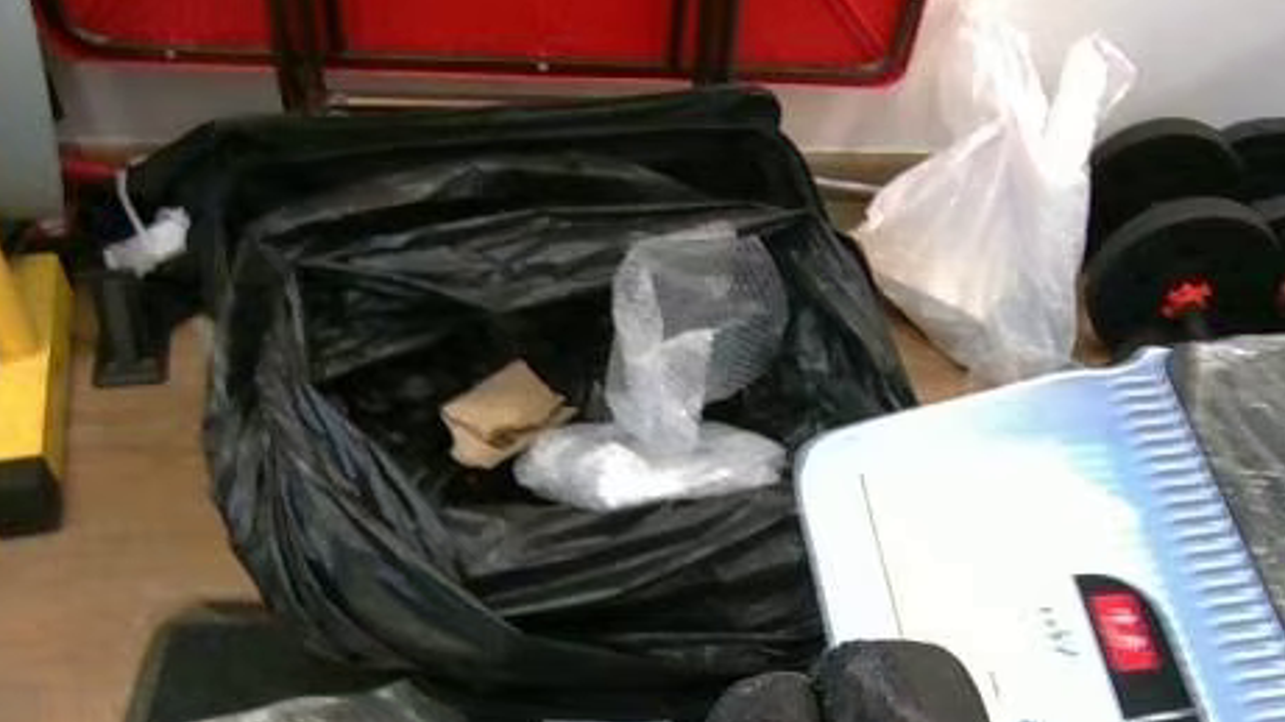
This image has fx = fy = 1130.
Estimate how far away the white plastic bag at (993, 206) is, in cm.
114.2
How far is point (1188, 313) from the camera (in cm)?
121.2
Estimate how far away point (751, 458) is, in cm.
87.4
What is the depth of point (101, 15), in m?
1.021
